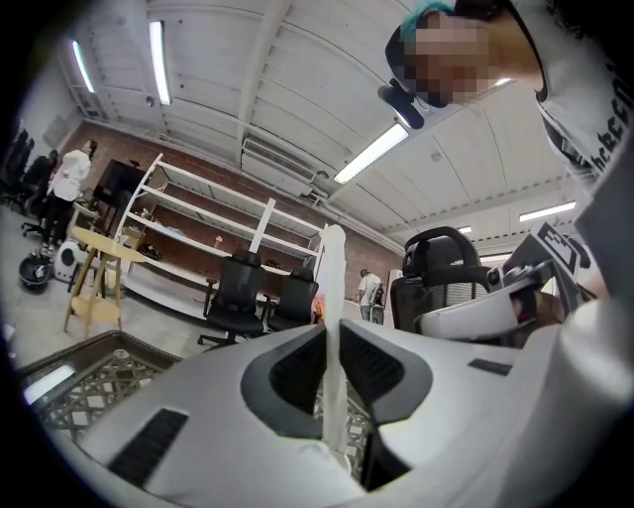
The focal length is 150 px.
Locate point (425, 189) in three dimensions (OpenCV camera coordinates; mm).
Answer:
(1584, -947, 1997)

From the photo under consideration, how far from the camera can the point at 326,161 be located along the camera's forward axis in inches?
79.92

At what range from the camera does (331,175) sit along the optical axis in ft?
7.431

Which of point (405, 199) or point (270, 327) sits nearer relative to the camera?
point (270, 327)

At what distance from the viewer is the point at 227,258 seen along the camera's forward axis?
1332 millimetres

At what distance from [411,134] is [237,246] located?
2653 millimetres

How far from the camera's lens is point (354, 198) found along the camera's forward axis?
273.6 cm

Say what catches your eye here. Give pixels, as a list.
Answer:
- straw (335, 289)

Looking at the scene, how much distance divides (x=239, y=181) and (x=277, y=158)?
2.721ft

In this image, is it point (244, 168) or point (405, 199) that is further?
point (405, 199)

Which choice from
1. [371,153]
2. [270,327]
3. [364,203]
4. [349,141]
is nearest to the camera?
[270,327]

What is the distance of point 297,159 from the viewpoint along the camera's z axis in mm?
2063

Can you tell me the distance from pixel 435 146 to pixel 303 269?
2239mm

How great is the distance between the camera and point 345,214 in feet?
8.943

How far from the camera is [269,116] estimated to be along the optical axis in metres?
1.425

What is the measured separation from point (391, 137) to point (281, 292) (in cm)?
203.5

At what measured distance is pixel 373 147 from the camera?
1329 mm

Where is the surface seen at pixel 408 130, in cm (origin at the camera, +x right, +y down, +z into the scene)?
(90.2, -128.1, 122.6)
